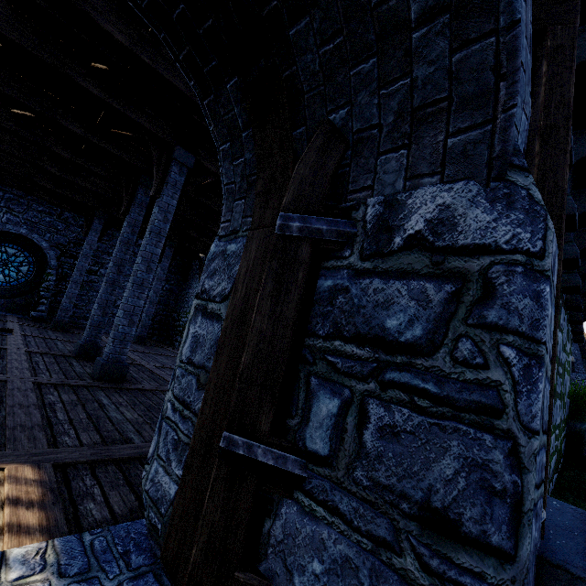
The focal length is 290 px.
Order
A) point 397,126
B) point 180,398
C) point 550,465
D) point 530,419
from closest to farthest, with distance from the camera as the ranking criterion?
point 530,419
point 397,126
point 180,398
point 550,465

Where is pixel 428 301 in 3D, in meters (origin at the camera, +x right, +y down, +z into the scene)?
(0.53, 0.03, 1.16)

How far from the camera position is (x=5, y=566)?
159 centimetres

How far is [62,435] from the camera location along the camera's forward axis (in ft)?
10.8

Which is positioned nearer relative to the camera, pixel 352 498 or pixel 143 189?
pixel 352 498

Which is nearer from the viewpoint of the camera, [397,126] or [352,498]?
[352,498]

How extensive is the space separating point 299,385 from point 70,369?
690 cm

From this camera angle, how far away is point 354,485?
1.15m

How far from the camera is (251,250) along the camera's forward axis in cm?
212

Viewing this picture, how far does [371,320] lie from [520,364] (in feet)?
1.77

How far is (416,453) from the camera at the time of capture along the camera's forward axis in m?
1.03

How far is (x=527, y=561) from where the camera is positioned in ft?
2.78

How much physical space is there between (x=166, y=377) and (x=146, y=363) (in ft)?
6.45

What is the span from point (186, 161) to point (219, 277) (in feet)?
19.3

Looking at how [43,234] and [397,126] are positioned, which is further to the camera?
[43,234]

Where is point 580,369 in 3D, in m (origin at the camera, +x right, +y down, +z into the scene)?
(30.97, 8.22, 31.52)

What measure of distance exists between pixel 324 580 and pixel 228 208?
2.42 meters

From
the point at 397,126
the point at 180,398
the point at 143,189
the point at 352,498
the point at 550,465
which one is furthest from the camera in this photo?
the point at 143,189

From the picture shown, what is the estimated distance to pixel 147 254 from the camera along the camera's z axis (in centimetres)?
652

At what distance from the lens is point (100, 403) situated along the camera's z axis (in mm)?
4629

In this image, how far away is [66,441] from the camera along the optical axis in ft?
10.4

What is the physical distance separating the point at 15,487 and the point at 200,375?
1.68m

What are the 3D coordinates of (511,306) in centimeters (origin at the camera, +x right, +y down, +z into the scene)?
(73, 4, 99)
